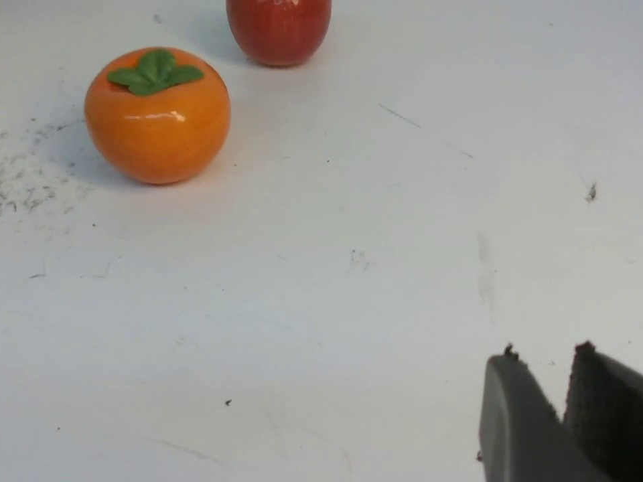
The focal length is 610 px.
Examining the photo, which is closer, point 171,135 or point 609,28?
point 171,135

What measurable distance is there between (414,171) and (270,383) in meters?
0.177

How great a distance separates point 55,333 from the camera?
0.283 meters

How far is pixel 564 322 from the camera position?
0.964 feet

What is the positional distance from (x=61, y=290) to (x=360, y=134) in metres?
0.213

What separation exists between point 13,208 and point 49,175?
0.111ft

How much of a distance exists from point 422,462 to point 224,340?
4.07 inches

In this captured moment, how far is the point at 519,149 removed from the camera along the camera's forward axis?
401 mm

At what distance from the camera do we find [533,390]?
96mm

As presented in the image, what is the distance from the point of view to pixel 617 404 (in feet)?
0.300

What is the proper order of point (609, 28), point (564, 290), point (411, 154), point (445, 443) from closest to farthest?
point (445, 443) < point (564, 290) < point (411, 154) < point (609, 28)

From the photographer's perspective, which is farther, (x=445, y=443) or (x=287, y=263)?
(x=287, y=263)

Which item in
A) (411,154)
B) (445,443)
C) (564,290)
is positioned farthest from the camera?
(411,154)

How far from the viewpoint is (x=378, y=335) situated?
11.25 inches

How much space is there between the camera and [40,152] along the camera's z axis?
1.288ft

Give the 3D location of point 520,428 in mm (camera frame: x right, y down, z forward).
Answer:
(28, 27, 87)

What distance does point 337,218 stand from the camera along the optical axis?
34.8cm

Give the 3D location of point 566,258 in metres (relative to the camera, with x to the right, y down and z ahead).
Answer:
(0.130, 0.009, 0.327)

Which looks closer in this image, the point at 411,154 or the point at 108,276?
the point at 108,276

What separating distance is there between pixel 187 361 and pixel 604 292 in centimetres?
20.8

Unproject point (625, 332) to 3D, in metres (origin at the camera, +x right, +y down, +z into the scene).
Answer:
(0.143, 0.043, 0.290)

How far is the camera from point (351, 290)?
12.08 inches

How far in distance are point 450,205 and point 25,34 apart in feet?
1.301
